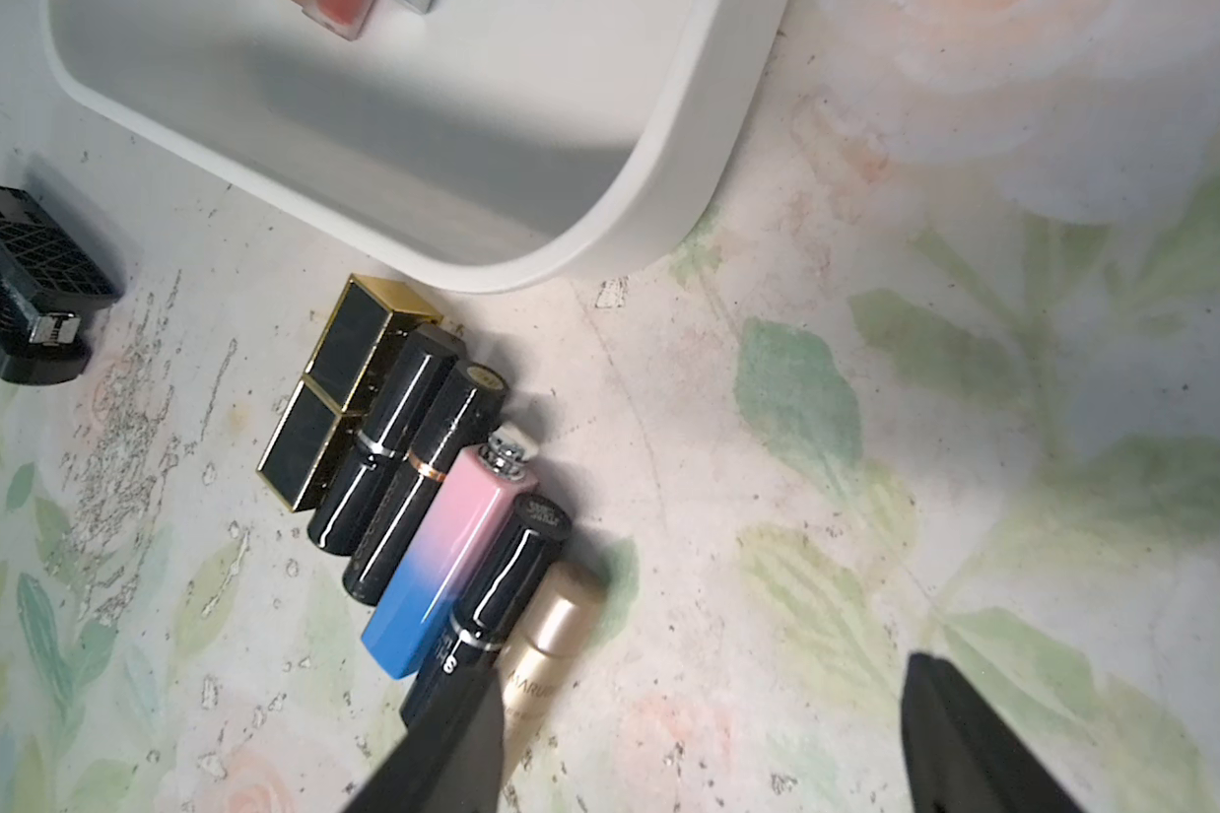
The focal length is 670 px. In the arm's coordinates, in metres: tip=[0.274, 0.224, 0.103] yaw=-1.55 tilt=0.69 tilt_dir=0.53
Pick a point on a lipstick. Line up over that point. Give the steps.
Lipstick: pixel (443, 534)
Spot straight below the gripper: (816, 554)
Gap right in the picture ≈ -0.108 m
Gap up in the picture ≈ 0.000 m
Picture right, in the arm's axes = (cos(yaw), sin(yaw)) = (cos(-1.55), sin(-1.55)) = (0.021, -1.000)
Picture up, in the arm's axes = (-sin(yaw), cos(yaw)) = (1.000, 0.021)
Move = gap right * picture right + gap up * picture up = -0.108 * (0.021, -1.000) + 0.000 * (1.000, 0.021) = (-0.002, 0.108) m
Target = tip + move = (0.274, 0.224) + (-0.002, 0.108) = (0.272, 0.332) m
Length of the move = sqrt((-0.002)^2 + 0.108^2) = 0.108 m
Lined up before the move (within 0.02 m)? 0.108 >= 0.02, so no
